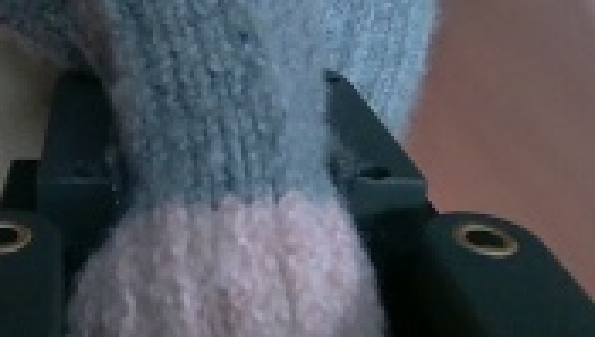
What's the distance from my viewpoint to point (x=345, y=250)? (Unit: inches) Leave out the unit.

3.0

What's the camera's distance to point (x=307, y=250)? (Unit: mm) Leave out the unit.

74

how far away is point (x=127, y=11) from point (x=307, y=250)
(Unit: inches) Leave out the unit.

1.3

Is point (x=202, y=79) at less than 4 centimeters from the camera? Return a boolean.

False

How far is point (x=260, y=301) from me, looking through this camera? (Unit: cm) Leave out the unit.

7.0

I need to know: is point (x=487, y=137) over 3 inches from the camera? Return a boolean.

True

